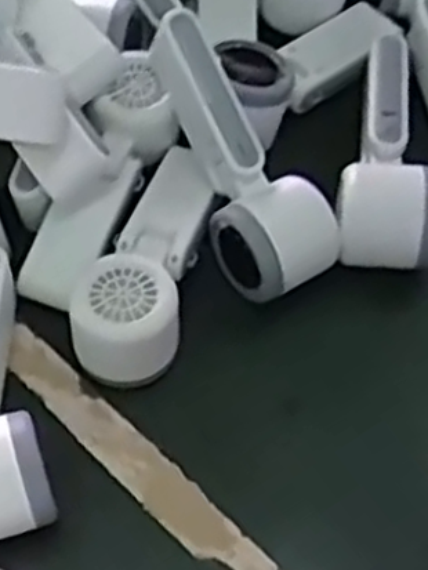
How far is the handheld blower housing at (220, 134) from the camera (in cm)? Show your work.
Edge pixels: (159, 21), (326, 271)
Actual size ~ 17.1 cm
Size in the image = sqrt((326 - 159)**2 + (271 - 21)**2) = 301 px
Focal length ~ 970 px
Distance = focal length * actual size / size in the image = 970 * 17.1 / 301 = 55.1 cm
